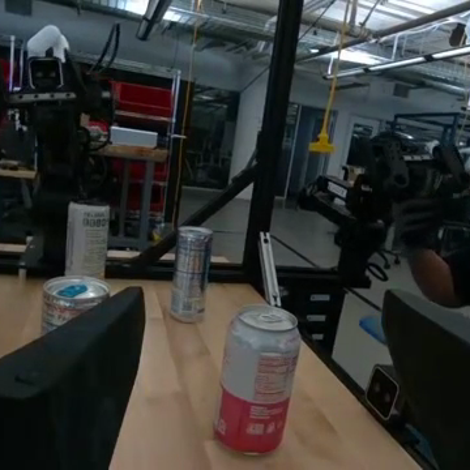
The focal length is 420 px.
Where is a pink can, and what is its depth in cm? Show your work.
Location: (260, 381)
Opposite edges: (223, 367), (293, 381)
Apparent size = √((293 − 223)² + (381 − 367)²) = 71 px
Actual size ≈ 6.2 cm
Depth = focal length × actual size / apparent size = 420 × 6.2 / 71 = 36.7 cm
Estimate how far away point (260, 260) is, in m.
0.82
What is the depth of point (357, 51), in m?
4.80
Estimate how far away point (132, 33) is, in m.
4.91
